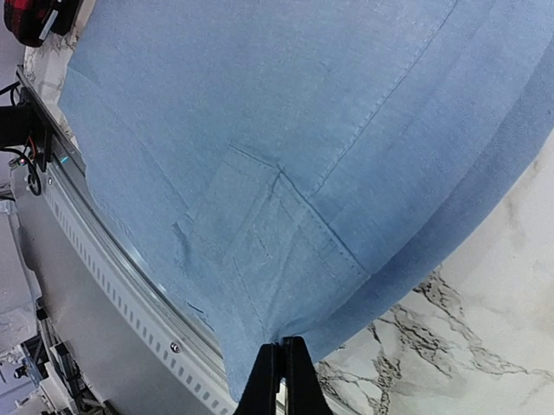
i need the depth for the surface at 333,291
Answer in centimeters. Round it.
Estimated at 13 cm.
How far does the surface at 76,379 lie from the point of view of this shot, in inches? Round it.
Around 21 in.
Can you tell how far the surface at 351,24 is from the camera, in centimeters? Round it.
It's 11 cm away.
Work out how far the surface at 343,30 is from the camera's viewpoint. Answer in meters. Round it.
The depth is 0.11 m.
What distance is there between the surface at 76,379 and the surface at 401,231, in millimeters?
It's about 793 mm.
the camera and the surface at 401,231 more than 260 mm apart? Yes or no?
no
